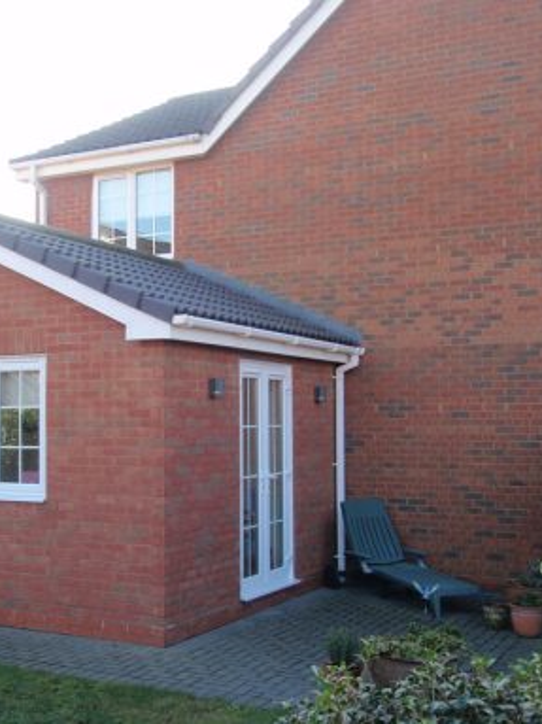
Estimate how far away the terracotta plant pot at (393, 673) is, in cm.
656.6
